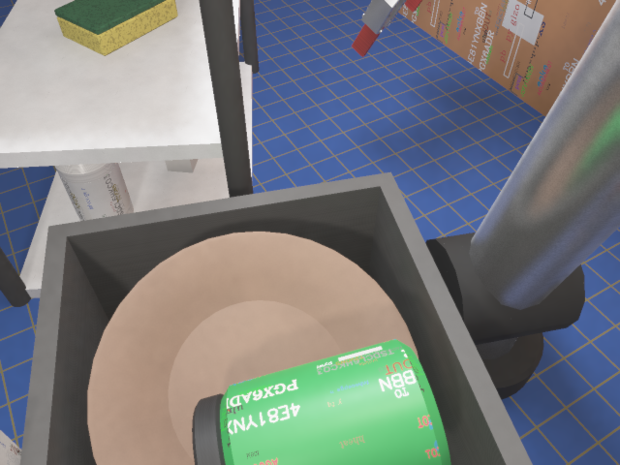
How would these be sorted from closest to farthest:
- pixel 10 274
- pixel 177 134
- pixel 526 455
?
pixel 526 455
pixel 177 134
pixel 10 274

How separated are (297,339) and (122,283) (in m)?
0.159

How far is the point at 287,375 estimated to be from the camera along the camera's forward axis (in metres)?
0.295

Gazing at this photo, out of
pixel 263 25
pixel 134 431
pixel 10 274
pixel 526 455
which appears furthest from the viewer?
pixel 263 25

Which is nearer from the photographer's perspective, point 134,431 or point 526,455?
point 526,455

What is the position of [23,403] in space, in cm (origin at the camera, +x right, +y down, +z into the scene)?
(-25.4, 15.1, 48.5)

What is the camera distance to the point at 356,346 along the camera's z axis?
377 millimetres

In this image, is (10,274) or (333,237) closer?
(333,237)

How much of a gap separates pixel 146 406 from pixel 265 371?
77 mm

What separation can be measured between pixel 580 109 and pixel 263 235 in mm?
212

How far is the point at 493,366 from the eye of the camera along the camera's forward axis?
0.470m

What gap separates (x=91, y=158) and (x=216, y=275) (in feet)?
0.490

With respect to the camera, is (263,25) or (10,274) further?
(263,25)

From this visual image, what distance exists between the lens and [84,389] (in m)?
0.371

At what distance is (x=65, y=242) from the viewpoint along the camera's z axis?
38.5 cm

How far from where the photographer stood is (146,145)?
42.6 centimetres

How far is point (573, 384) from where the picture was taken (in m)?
0.497

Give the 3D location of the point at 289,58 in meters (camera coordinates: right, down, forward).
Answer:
(-0.033, -0.274, 0.861)

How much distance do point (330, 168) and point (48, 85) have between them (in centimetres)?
33.4

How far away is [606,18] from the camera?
245 mm

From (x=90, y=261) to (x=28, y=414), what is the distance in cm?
13.6

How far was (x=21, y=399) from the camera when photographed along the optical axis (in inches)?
19.17

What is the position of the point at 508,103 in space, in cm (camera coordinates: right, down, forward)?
(28.3, -18.5, 78.3)
